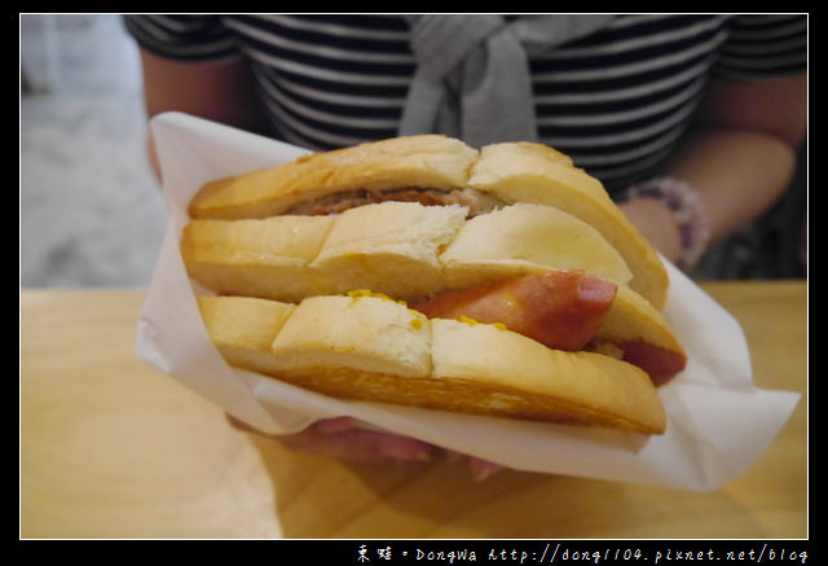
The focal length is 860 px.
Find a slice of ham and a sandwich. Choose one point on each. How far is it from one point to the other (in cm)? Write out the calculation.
Slice of ham: at (534, 307), depth: about 24.5 cm
Sandwich: at (437, 283), depth: about 25.9 cm
Difference in the image plane: about 2.8 cm
Depth difference = 25.9 - 24.5 = 1.4 cm
Straight-line distance = sqrt(difference in the image plane^2 + depth difference^2) = sqrt(2.8^2 + 1.4^2) = 3.1 cm
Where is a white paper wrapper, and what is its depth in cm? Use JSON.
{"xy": [608, 455], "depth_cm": 27.2}
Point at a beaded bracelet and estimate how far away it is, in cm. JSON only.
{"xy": [681, 214], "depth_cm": 39.1}
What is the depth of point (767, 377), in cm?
34.6
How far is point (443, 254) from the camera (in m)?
0.252
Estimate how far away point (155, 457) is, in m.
0.318
